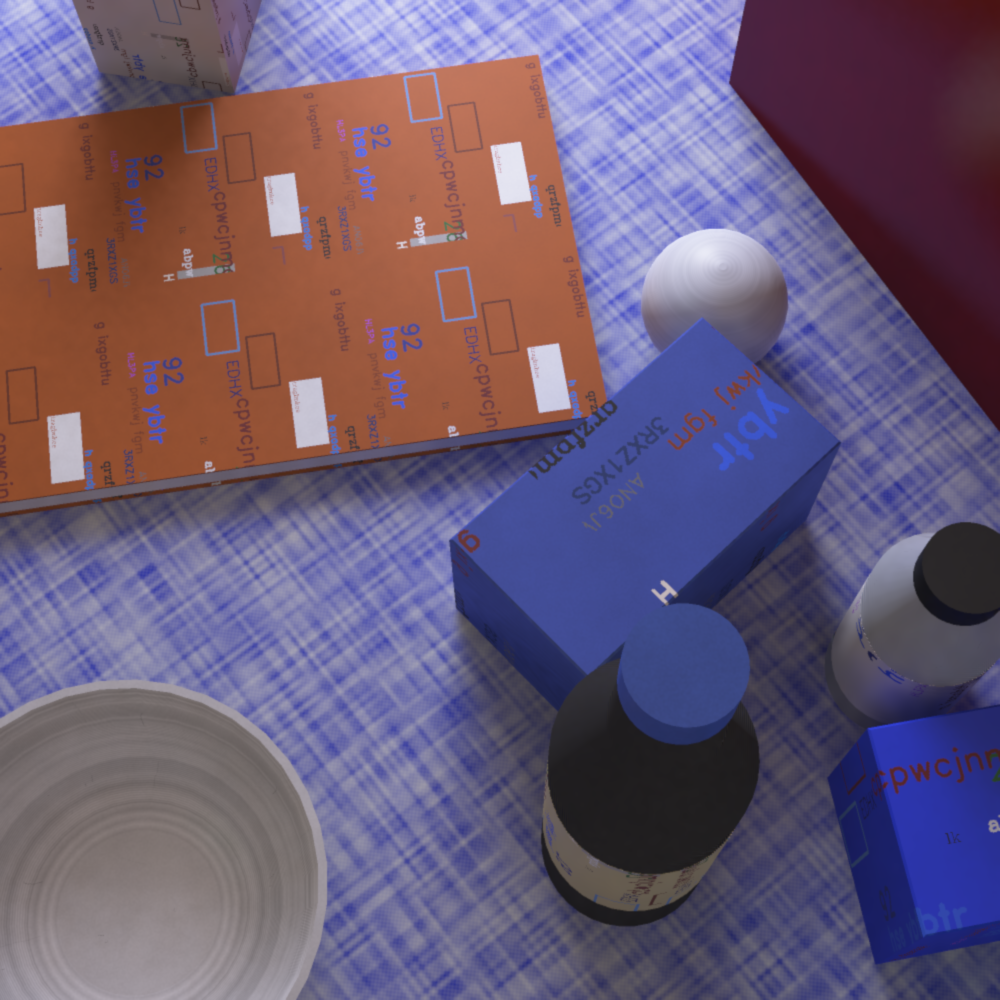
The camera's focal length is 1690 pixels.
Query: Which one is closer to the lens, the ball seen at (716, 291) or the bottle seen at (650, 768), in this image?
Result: The bottle is closer to the camera.
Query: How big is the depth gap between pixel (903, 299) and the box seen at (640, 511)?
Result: Roughly 110 mm.
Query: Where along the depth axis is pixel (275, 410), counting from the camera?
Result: About 658 mm from the camera.
